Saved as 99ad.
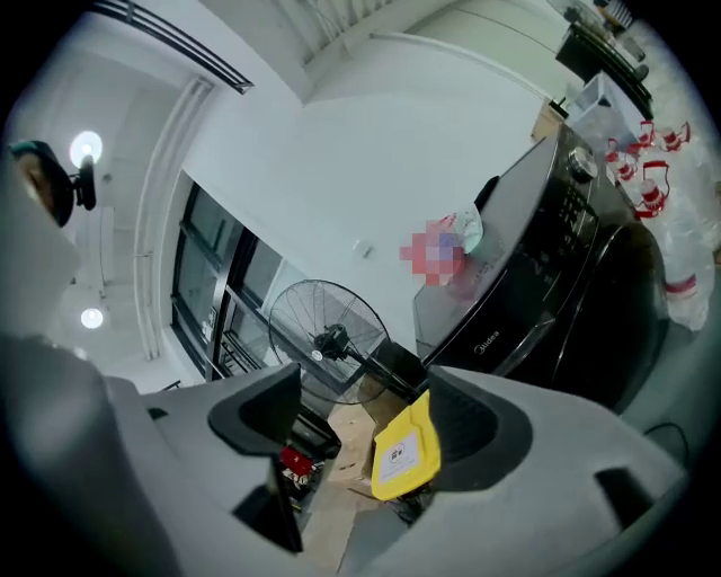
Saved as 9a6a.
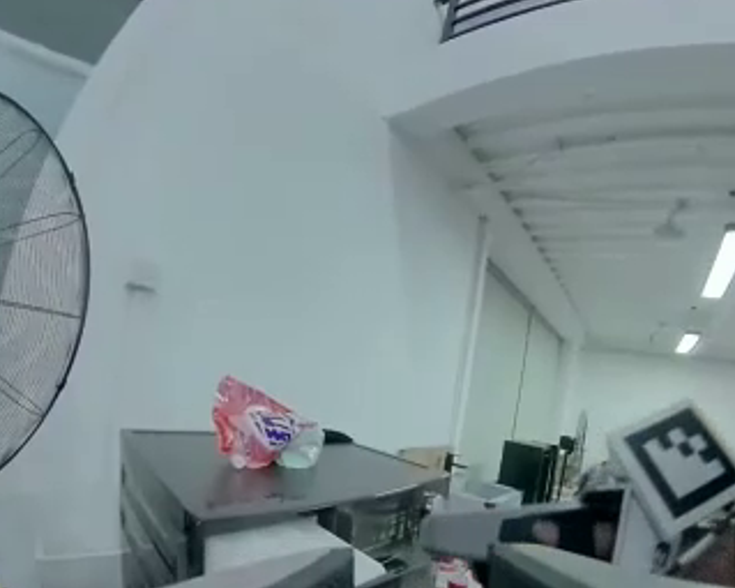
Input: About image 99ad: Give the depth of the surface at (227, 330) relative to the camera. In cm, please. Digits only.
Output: 206.6
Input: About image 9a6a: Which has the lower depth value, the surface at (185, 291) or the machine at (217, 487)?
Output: machine at (217, 487)
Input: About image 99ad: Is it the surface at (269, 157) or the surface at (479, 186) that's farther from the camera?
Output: surface at (269, 157)
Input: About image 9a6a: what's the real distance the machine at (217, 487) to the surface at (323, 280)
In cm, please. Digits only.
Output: 111.3
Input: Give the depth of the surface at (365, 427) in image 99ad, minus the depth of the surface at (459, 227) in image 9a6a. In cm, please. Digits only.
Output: -138.8
